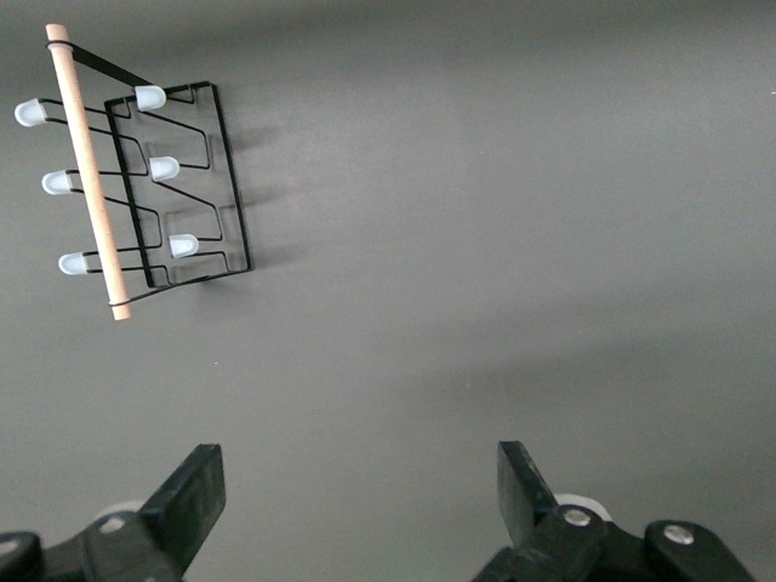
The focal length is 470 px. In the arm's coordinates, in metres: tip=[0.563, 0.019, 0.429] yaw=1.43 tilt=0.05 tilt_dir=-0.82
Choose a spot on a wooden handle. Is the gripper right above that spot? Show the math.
Wooden handle: pixel (61, 51)
Spot straight below the gripper: (395, 301)
Error right in the picture ≈ -0.269 m
Error up in the picture ≈ 0.242 m
Picture right, in the arm's axes = (cos(yaw), sin(yaw)) = (cos(1.43), sin(1.43)) = (0.140, 0.990)
Picture up, in the arm's axes = (-sin(yaw), cos(yaw)) = (-0.990, 0.140)
Move = error right × picture right + error up × picture up = -0.269 × (0.140, 0.990) + 0.242 × (-0.990, 0.140) = (-0.277, -0.232) m
Target = tip + move = (0.563, 0.019) + (-0.277, -0.232) = (0.286, -0.213) m
Distance to move = √((-0.277)² + (-0.232)²) = 0.361 m
Lined up (within 0.02 m)? 0.361 ≥ 0.02, so no
